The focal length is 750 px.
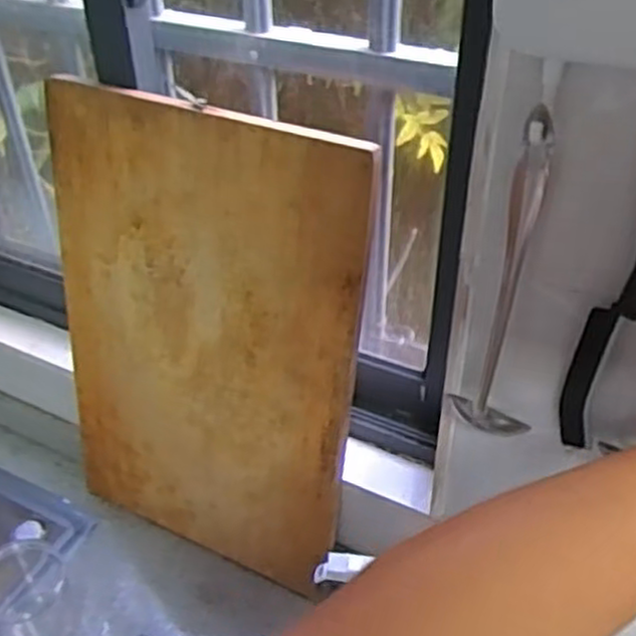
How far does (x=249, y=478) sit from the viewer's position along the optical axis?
0.73 metres

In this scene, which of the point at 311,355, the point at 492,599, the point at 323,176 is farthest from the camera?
the point at 311,355

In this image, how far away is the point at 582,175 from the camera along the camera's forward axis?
44.3cm

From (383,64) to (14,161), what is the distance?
19.74 inches

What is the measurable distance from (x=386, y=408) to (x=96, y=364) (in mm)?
305

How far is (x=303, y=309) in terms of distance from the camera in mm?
623

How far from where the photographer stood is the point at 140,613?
0.78 meters

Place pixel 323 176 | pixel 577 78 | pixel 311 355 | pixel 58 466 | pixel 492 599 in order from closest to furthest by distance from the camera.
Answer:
1. pixel 492 599
2. pixel 577 78
3. pixel 323 176
4. pixel 311 355
5. pixel 58 466

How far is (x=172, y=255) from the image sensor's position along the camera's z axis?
66.2 cm

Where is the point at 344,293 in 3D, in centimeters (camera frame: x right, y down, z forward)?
(2.1, -1.9, 59.8)

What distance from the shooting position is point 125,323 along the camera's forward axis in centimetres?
71.6

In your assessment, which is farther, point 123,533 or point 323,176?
point 123,533

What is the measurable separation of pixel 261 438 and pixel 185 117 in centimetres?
29.7

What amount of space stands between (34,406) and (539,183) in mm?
725

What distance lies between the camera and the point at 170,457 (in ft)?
2.59

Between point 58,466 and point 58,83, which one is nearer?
point 58,83

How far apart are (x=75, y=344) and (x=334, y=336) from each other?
30.5 cm

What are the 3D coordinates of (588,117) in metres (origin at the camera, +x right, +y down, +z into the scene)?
(0.150, -0.111, 0.422)

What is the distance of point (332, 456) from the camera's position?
679 millimetres

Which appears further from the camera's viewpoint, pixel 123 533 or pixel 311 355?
pixel 123 533

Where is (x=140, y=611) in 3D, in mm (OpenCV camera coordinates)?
(-190, 313, 785)

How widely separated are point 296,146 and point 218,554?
1.540 ft

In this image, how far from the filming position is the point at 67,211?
27.71 inches
